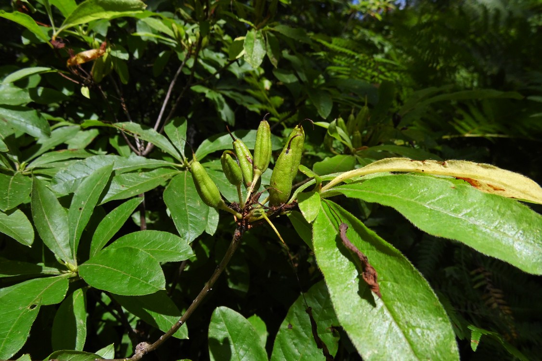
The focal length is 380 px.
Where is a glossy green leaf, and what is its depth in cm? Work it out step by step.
Position in the image: (96, 163)
Edges: (51, 180), (172, 163)
Span in pixels = sqrt((172 - 51)**2 + (180 - 163)**2) = 122 px
Actual span ~ 5.9 cm
Depth = focal length * actual span / span in pixels = 380 * 5.9 / 122 = 18.4 cm
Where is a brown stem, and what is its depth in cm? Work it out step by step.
Position in the image: (196, 302)
Edges: (136, 360), (244, 226)
Span in pixels = sqrt((244 - 136)**2 + (360 - 226)**2) = 172 px
Actual span ~ 5.1 cm
Depth = focal length * actual span / span in pixels = 380 * 5.1 / 172 = 11.3 cm
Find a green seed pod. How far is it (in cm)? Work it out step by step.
Position in the image: (286, 168)
Edges: (274, 206), (300, 125)
Span in pixels = sqrt((300 - 274)**2 + (206 - 125)**2) = 85 px
Actual span ~ 2.5 cm
Depth = focal length * actual span / span in pixels = 380 * 2.5 / 85 = 11.2 cm
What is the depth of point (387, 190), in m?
0.110
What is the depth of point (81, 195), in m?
0.170
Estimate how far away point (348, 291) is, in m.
0.097
